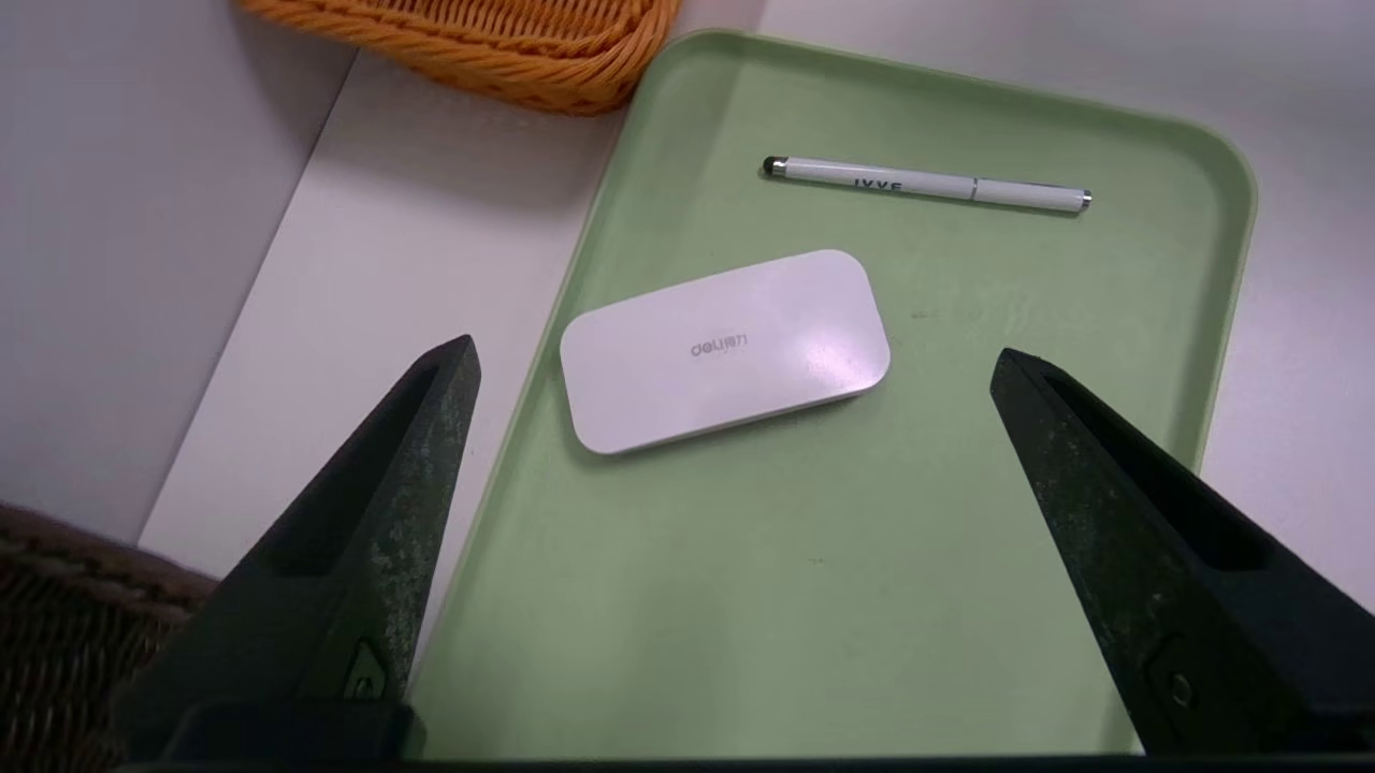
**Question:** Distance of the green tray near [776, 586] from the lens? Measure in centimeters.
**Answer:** Roughly 28.3 centimeters from the viewpoint.

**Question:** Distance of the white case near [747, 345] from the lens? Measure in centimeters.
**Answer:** Roughly 27.4 centimeters from the viewpoint.

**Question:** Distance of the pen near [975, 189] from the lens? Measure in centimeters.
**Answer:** Roughly 29.6 centimeters from the viewpoint.

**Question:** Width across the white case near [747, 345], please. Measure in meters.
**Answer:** The white case near [747, 345]: about 0.061 meters.

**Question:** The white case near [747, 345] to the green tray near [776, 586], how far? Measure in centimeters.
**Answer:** About 9.9 centimeters.

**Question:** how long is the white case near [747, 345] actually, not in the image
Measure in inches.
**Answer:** Estimated 5.1 inches.

